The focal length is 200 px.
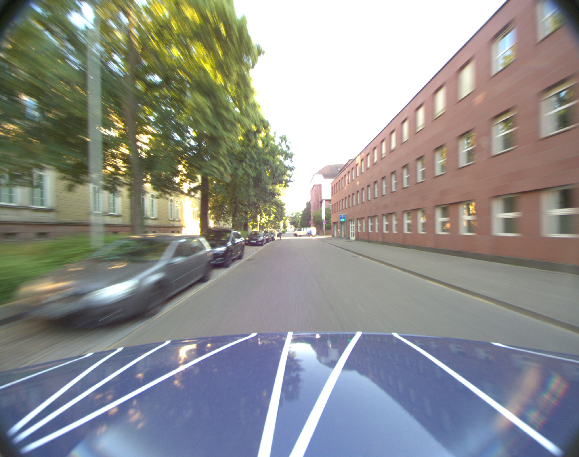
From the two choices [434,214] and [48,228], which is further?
[48,228]

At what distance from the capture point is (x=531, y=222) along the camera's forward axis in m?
6.63

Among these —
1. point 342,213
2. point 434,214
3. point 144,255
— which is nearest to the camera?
point 144,255

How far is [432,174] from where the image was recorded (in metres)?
10.9

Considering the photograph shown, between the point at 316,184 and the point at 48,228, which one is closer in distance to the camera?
the point at 48,228

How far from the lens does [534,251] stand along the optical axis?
21.5 ft

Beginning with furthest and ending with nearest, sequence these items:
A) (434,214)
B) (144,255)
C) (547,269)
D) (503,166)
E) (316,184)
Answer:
(316,184) → (434,214) → (503,166) → (547,269) → (144,255)

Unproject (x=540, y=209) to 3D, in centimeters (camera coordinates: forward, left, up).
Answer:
(639, -786, 66)

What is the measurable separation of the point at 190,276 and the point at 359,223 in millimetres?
20492

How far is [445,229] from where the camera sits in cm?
1079

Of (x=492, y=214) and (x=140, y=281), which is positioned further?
(x=492, y=214)

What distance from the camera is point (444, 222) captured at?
10.4 metres

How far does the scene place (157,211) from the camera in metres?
28.6

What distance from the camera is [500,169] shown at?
24.4 ft

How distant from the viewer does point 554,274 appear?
5984 millimetres

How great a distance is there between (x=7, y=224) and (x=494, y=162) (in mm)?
26439

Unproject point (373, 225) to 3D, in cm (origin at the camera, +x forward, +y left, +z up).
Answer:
(1876, -762, 49)

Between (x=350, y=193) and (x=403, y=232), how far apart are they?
1193 centimetres

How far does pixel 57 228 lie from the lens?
1595 cm

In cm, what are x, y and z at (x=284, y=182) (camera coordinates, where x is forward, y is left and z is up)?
(1325, 39, 315)

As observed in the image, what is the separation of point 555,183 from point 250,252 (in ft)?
48.3

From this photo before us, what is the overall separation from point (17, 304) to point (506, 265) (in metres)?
12.5

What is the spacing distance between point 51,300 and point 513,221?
40.2ft
